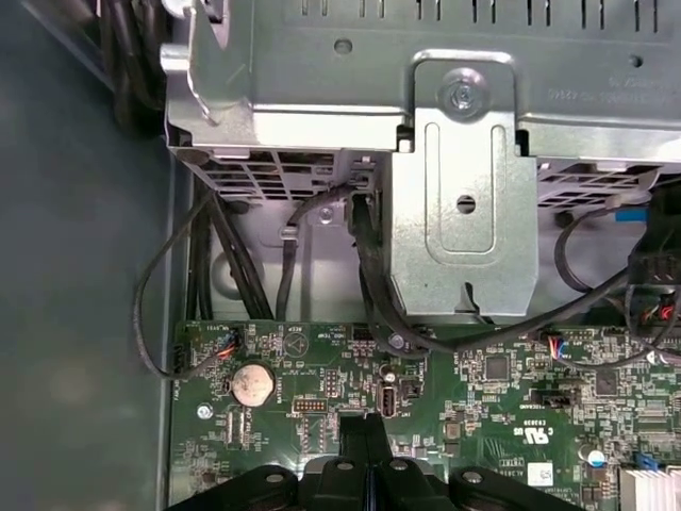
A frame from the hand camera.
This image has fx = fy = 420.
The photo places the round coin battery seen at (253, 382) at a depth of 0.203 m.
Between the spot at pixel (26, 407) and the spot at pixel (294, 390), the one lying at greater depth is the spot at pixel (294, 390).
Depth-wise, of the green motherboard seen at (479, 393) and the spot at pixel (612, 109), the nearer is the spot at pixel (612, 109).
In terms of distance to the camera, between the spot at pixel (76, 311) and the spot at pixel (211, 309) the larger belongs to the spot at pixel (211, 309).
